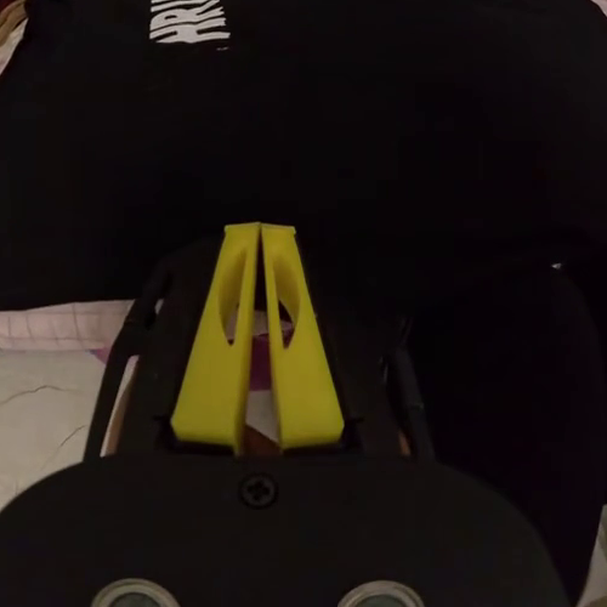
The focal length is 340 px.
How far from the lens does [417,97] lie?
0.362 m

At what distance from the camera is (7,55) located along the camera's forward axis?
380mm

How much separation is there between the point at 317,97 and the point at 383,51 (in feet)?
0.479

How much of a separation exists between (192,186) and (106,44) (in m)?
0.329

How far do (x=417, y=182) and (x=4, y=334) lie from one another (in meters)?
0.481

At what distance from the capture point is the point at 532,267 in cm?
32.8

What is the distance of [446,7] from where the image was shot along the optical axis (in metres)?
0.432

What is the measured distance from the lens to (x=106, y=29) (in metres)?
0.369

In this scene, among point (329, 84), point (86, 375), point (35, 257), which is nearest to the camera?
point (35, 257)

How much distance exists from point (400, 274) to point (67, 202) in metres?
0.351

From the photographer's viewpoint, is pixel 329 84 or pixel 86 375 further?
pixel 86 375

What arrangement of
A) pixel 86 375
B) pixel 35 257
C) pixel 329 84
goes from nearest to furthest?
pixel 35 257, pixel 329 84, pixel 86 375

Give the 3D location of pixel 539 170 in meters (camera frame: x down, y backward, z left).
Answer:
(-0.145, -0.346, -0.296)

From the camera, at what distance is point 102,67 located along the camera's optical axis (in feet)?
1.131

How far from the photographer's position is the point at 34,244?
28.6 centimetres

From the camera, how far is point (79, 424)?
1087mm

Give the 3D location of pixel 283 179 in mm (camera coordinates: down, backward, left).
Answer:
(-122, -321, 19)

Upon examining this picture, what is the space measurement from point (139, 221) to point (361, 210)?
0.218 m

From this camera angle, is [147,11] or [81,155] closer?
[81,155]

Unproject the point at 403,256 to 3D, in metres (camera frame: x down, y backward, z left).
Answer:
(-0.042, -0.318, -0.096)

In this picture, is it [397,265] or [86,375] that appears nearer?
[397,265]

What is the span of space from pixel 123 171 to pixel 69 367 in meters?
1.164

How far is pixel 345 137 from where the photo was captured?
1.111 feet
